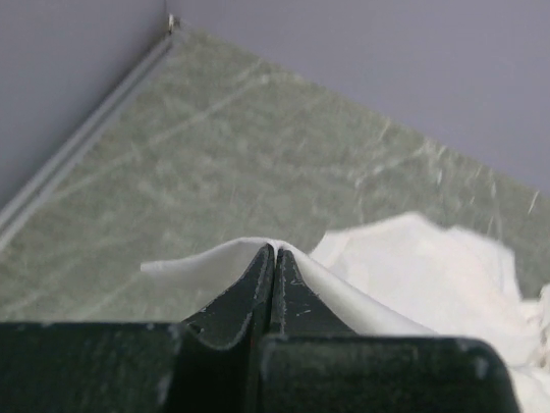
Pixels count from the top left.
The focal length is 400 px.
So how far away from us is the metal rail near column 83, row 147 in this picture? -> 48.0 centimeters
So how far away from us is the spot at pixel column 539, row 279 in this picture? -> 54.8 centimeters
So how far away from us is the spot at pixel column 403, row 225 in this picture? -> 53.7 centimeters
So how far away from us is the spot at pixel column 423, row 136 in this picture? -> 64.5 centimeters
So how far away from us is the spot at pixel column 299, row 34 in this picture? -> 59.7 centimeters
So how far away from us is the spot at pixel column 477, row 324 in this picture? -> 48.4 centimeters
